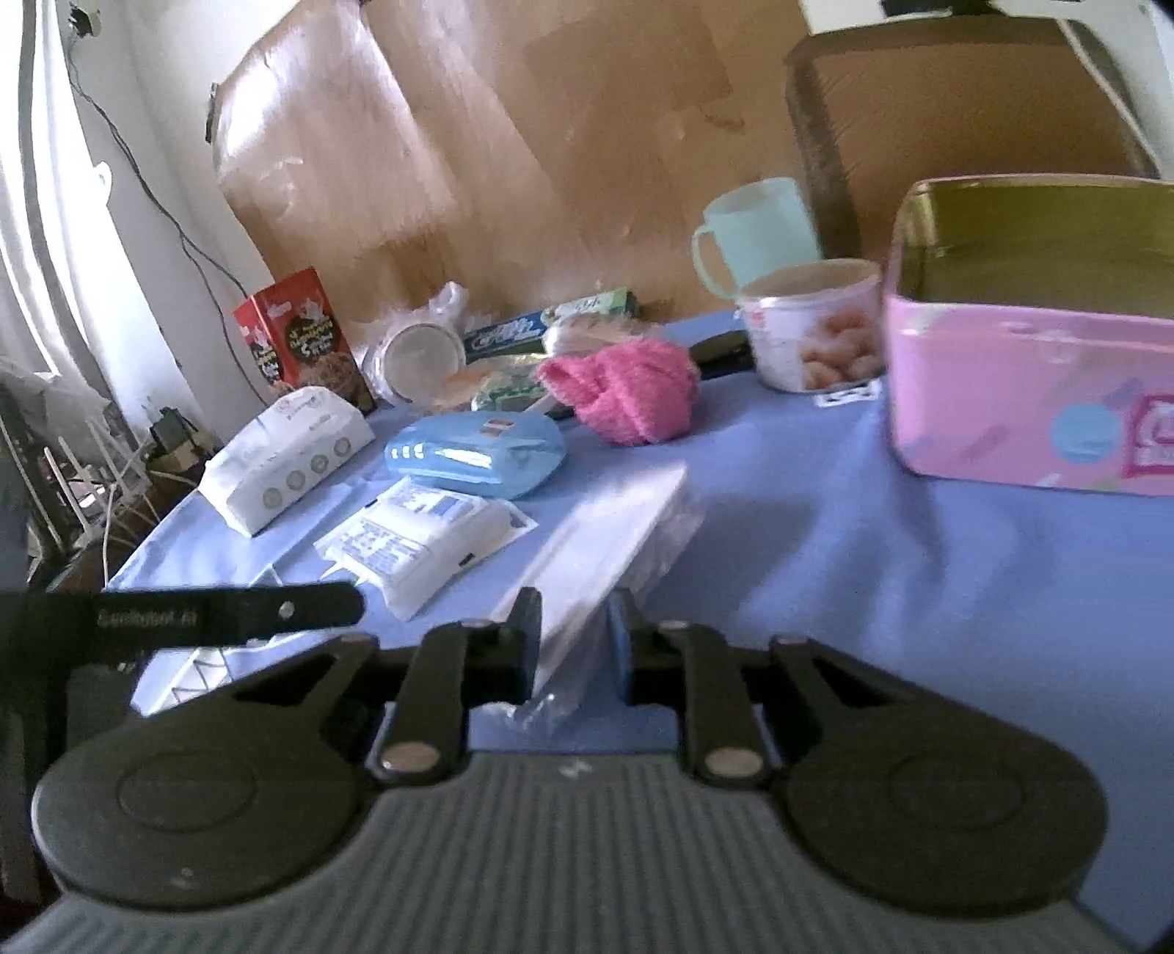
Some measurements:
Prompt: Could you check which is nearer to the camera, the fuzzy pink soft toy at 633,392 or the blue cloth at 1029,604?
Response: The blue cloth is closer.

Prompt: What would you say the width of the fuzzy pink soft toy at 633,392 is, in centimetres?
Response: I'd estimate 6.8 cm.

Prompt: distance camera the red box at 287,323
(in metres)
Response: It's 0.515 m away.

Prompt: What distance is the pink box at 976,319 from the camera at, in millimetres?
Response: That's 132 mm.

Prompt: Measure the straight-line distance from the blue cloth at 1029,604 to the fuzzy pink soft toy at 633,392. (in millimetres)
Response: They're about 200 mm apart.

